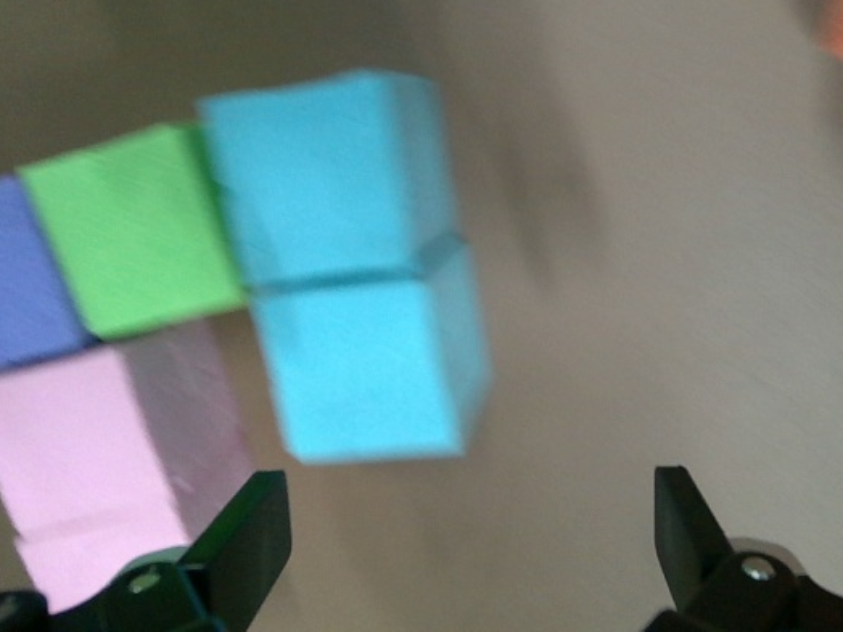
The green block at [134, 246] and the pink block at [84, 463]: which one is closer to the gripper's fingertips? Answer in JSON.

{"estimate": "green block"}

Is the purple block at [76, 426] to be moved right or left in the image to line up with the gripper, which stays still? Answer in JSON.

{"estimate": "right"}

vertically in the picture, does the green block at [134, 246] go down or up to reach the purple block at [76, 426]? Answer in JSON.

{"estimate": "down"}

